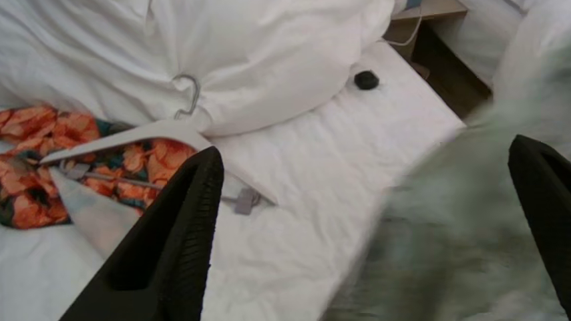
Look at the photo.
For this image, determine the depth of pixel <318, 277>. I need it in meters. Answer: About 0.70 m.
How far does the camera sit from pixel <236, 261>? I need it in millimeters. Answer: About 729 mm.
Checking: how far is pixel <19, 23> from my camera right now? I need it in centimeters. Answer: About 89 cm.
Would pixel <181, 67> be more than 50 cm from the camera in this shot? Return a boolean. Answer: True
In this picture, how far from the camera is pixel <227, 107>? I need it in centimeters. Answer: About 87 cm.
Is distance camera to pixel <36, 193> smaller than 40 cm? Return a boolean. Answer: False
